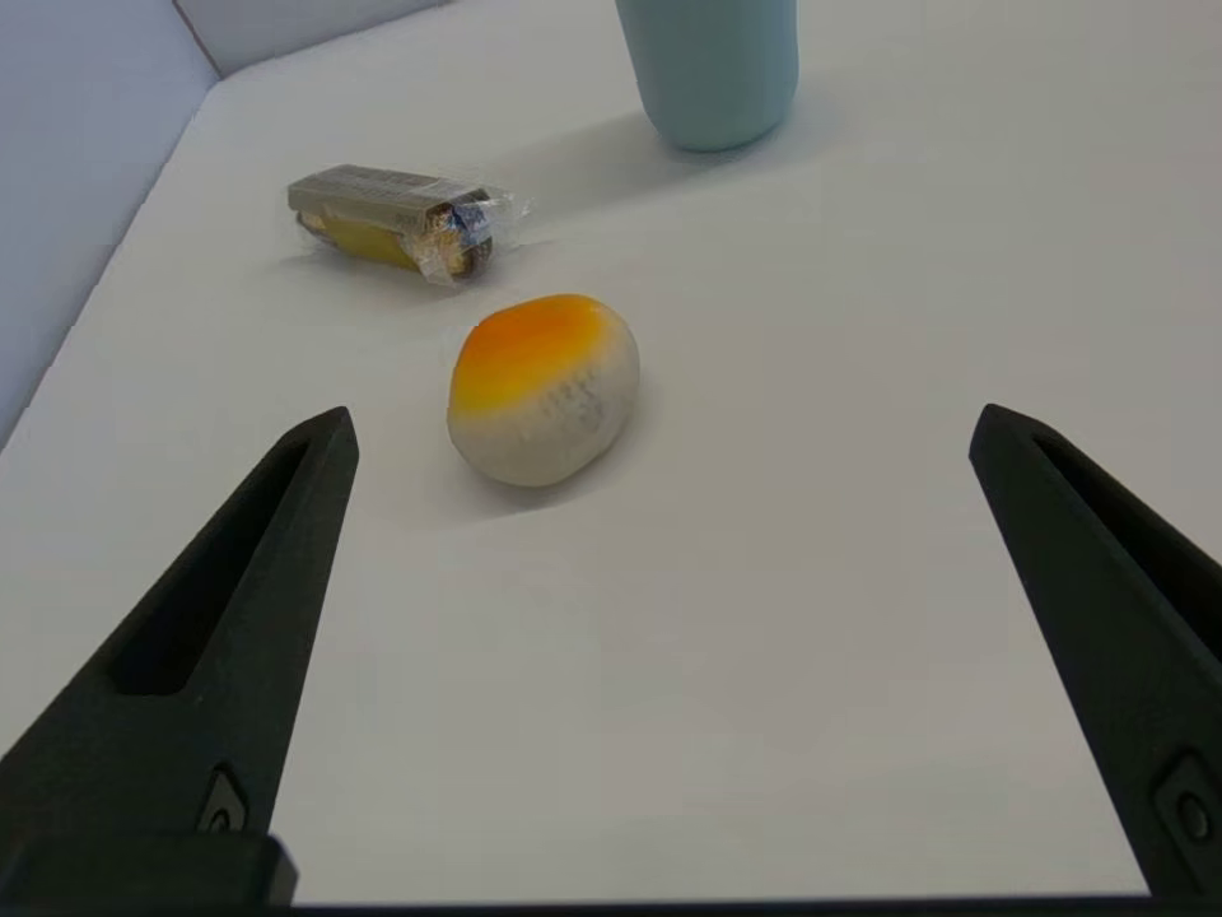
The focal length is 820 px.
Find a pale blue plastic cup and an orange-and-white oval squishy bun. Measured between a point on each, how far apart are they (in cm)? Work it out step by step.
Pale blue plastic cup: at (710, 64), depth ≈ 32.1 cm
Orange-and-white oval squishy bun: at (544, 387), depth ≈ 23.9 cm
Gap in the image plane ≈ 14.8 cm
Depth gap = 32.1 − 23.9 = 8.2 cm
Distance = √(gap in the image plane² + depth gap²) = √(14.8² + 8.2²) = 16.9 cm
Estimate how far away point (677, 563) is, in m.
0.228
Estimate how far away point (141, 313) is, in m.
0.406
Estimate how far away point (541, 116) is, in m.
0.425
